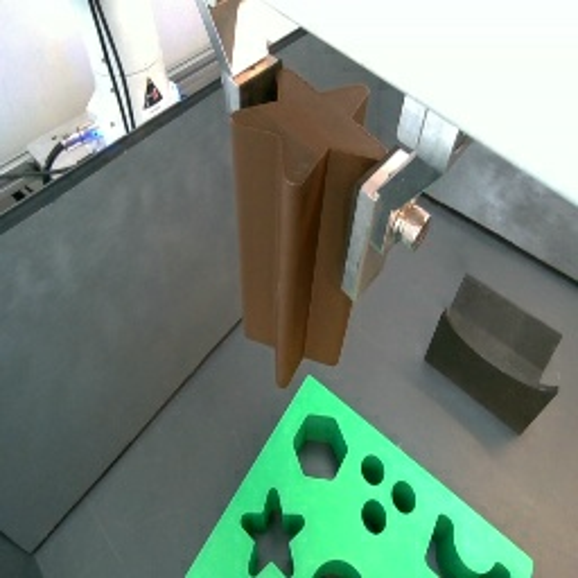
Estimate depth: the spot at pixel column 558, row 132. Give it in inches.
approximately 2.4 in
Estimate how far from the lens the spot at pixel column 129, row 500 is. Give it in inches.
approximately 14.6 in
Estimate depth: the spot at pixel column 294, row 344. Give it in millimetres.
approximately 163 mm
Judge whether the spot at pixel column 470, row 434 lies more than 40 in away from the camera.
no
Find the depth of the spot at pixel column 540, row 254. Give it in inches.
approximately 20.4 in
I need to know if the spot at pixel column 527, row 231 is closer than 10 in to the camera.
no
